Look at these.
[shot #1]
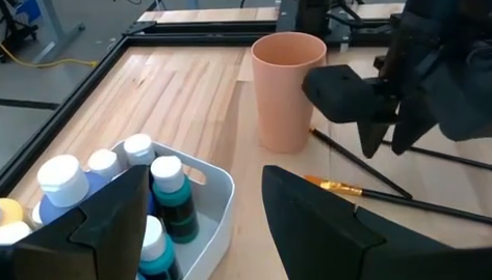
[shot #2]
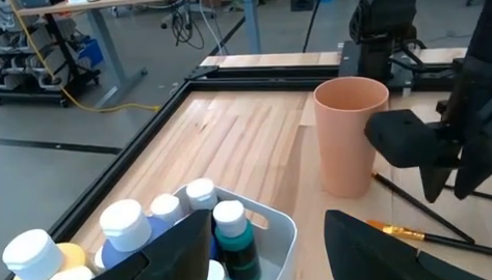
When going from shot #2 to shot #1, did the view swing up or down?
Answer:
down
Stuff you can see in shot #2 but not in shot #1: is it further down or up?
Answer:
up
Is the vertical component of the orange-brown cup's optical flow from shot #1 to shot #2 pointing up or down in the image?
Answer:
down
